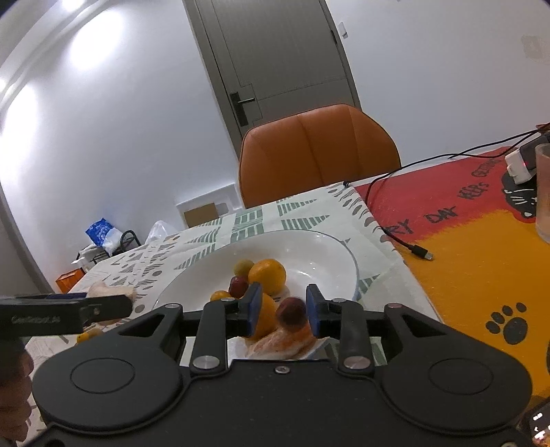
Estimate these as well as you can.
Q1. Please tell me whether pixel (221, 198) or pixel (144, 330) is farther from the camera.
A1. Pixel (221, 198).

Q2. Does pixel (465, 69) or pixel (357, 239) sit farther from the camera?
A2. Pixel (465, 69).

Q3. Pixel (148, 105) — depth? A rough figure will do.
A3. 143 cm.

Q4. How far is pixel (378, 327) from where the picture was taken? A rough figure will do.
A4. 8 cm.

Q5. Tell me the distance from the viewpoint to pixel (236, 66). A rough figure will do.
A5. 138 cm.

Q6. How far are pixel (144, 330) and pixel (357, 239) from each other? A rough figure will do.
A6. 25 cm.

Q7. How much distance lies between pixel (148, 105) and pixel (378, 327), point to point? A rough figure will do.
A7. 186 cm.

